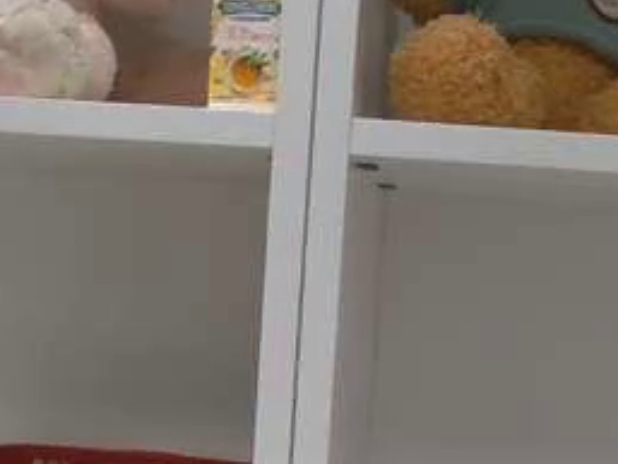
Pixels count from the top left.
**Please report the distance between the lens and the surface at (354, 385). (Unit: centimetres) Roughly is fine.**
57 cm

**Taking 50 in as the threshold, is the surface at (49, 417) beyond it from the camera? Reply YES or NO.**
NO

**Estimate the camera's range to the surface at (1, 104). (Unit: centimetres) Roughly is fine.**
49 cm

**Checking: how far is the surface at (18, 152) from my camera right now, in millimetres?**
603 mm

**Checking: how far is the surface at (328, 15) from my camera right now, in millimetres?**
472 mm

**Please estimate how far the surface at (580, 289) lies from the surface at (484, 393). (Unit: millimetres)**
104 mm

